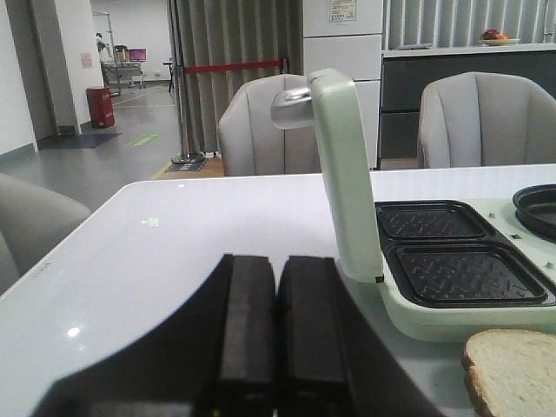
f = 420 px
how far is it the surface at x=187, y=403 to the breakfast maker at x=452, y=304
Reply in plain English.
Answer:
A string stretched from the surface at x=187, y=403 to the breakfast maker at x=452, y=304 would measure 34.5 cm.
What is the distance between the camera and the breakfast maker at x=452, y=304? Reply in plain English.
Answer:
The range from the camera to the breakfast maker at x=452, y=304 is 36.2 cm.
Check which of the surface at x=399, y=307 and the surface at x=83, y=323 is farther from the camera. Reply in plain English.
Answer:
Between the surface at x=83, y=323 and the surface at x=399, y=307, the one that lies farther from the camera is the surface at x=83, y=323.
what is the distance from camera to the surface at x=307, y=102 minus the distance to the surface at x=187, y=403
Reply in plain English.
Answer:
The depth offset of the surface at x=307, y=102 relative to the surface at x=187, y=403 is 29.5 cm.
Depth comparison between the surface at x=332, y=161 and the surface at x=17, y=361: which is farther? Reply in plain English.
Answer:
From the camera's viewpoint, the farther of the surface at x=332, y=161 and the surface at x=17, y=361 is the surface at x=17, y=361.
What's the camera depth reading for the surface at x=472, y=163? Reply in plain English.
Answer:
The surface at x=472, y=163 appears at a camera distance of 137.0 cm.
